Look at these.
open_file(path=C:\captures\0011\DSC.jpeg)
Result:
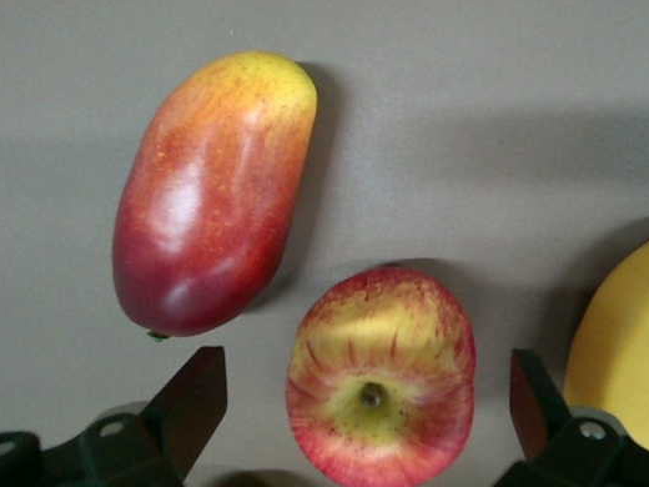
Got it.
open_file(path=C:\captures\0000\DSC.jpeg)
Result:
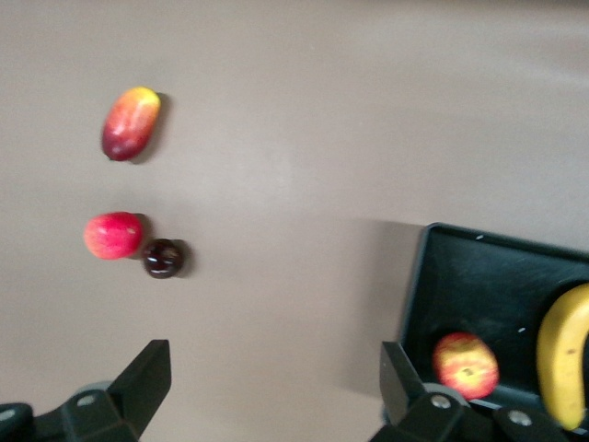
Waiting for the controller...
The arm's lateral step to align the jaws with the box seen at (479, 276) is 24.9 cm to the right.
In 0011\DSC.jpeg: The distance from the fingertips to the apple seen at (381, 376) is 1.6 cm.
